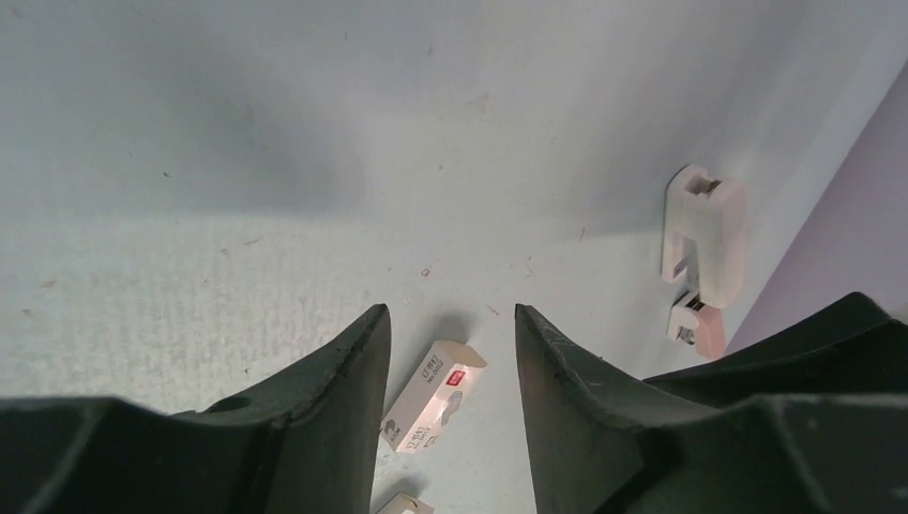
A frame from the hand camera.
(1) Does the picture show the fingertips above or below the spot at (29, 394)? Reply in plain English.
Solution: The fingertips appear above the spot at (29, 394) in the picture.
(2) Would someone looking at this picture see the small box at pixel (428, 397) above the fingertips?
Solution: No.
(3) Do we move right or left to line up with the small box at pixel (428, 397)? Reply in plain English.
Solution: Left, no doubt.
